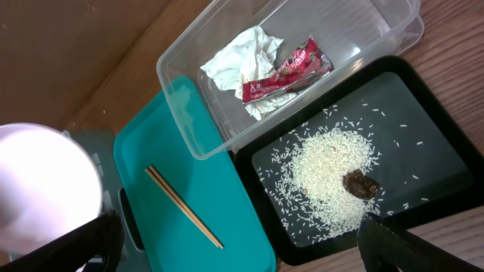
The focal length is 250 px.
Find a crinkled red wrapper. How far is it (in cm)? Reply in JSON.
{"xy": [308, 61], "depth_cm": 35.1}
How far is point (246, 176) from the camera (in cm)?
41.3
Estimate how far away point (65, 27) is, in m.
0.482
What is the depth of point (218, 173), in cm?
45.6
